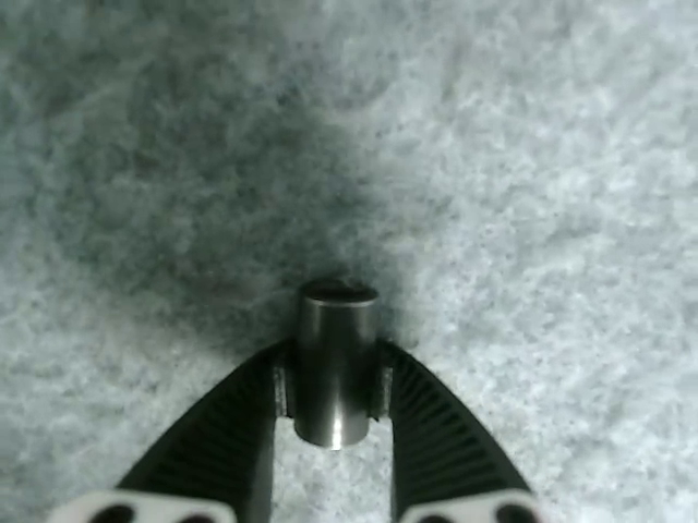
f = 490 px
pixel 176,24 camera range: 0.098 m.
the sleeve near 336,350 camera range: 0.101 m.
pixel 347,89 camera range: 0.101 m.
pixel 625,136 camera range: 0.105 m.
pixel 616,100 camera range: 0.103 m.
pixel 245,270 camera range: 0.111 m.
